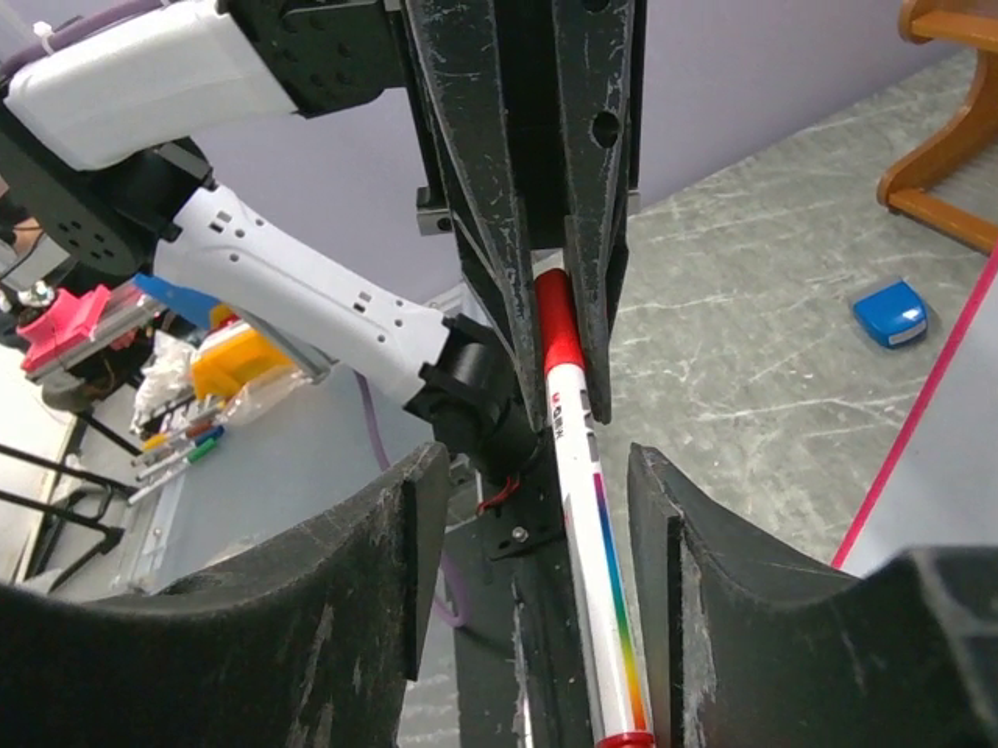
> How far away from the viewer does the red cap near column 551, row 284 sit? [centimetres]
about 20 centimetres
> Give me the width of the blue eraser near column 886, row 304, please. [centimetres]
about 5 centimetres
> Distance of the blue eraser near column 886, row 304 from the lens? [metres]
about 0.52 metres
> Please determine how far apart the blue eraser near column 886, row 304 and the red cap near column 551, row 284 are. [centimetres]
about 41 centimetres
